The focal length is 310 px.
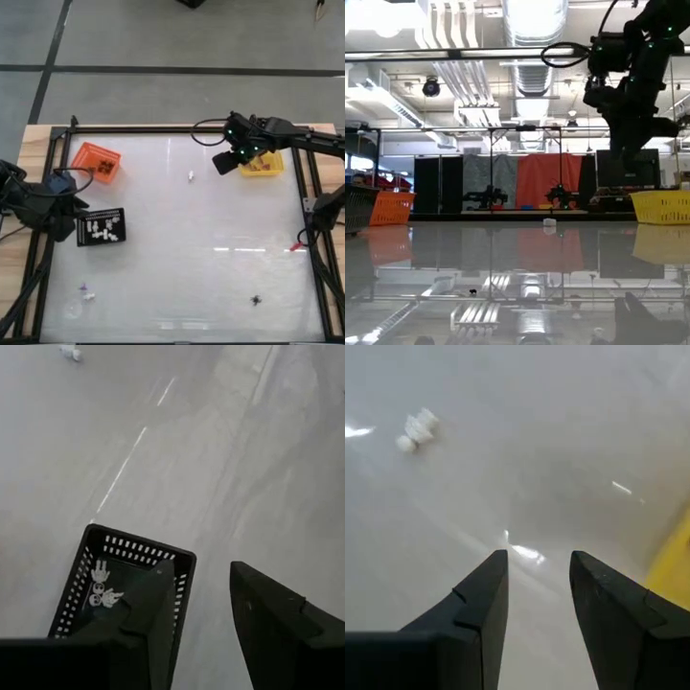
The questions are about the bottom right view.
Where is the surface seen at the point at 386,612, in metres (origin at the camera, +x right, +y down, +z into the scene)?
(-0.104, 0.076, 0.247)

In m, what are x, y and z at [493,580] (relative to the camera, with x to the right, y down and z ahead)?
(-0.006, 0.016, 0.082)

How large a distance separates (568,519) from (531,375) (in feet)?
0.331

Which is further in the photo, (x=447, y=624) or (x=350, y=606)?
(x=350, y=606)

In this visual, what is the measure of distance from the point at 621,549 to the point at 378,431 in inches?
7.76

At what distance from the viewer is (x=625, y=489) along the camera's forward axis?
0.676ft

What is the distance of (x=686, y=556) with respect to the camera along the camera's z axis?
19.8 cm

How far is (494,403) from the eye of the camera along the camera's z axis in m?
0.217

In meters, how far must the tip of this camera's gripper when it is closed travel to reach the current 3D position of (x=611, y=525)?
0.114

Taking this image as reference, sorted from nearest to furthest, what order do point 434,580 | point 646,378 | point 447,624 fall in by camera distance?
point 447,624 → point 646,378 → point 434,580

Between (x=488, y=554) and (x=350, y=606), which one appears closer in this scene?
(x=488, y=554)

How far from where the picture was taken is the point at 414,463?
0.232 m

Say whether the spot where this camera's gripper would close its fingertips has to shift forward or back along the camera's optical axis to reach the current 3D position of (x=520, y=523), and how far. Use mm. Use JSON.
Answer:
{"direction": "forward", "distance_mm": 112}

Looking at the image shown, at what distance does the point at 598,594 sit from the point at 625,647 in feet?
0.053

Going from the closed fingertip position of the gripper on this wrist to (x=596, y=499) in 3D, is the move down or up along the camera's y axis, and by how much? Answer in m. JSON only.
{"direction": "up", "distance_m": 0.031}

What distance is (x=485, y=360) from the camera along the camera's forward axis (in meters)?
0.216

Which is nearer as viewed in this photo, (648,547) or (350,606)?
(648,547)

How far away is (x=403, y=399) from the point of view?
0.755 feet

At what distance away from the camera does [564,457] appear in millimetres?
212

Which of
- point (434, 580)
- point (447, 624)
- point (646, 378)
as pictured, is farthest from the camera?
point (434, 580)

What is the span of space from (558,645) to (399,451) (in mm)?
184

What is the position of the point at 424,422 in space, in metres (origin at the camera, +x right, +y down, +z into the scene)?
(-0.065, -0.067, 0.219)

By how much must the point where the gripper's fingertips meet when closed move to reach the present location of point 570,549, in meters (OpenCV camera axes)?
(0.026, 0.003, 0.107)

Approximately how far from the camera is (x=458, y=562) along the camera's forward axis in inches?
9.14

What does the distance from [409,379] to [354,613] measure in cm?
18.9

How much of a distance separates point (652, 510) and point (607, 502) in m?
0.029

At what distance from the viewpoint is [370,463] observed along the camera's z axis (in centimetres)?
23.9
